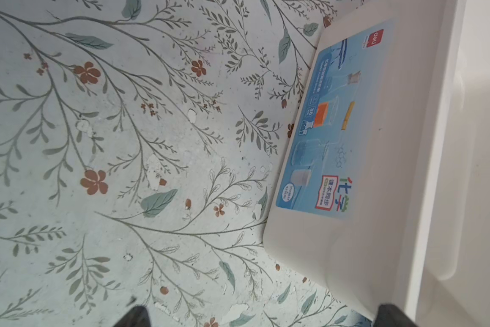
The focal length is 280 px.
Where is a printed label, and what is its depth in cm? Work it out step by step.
Position in the image: (329, 141)
Edge pixels: (315, 213), (349, 37)
Size in pixels = √((349 − 315)² + (213 − 37)²) = 179 px
Physical size ≈ 18.1 cm
Distance = focal length × physical size / size in pixels = 280 × 18.1 / 179 = 28.3 cm
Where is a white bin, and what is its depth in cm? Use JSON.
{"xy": [422, 139], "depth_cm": 18.4}
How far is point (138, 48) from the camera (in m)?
0.233
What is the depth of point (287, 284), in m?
0.334
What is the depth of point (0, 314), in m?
0.183
